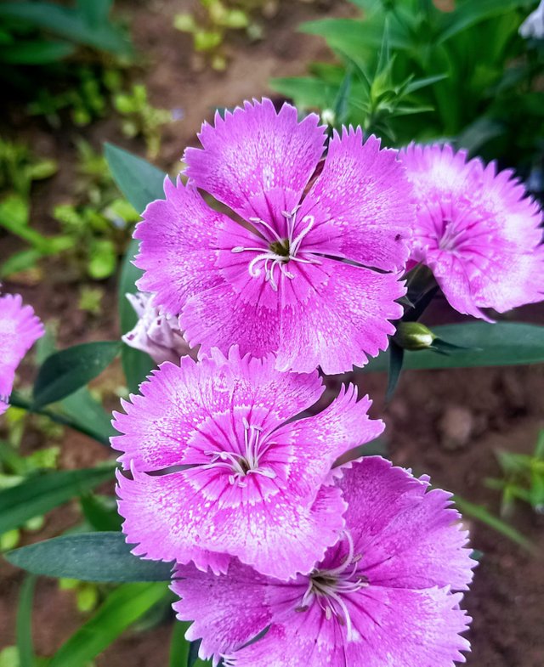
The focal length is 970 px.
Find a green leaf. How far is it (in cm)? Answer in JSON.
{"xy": [88, 559], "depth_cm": 13.3}
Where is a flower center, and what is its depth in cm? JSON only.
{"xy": [336, 589], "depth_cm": 12.3}
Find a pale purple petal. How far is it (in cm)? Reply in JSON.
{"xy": [201, 402], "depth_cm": 12.5}
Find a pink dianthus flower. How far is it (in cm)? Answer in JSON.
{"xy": [282, 242], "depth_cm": 13.1}
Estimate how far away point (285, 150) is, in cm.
12.9
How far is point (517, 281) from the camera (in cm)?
13.7
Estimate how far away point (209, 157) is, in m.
0.129
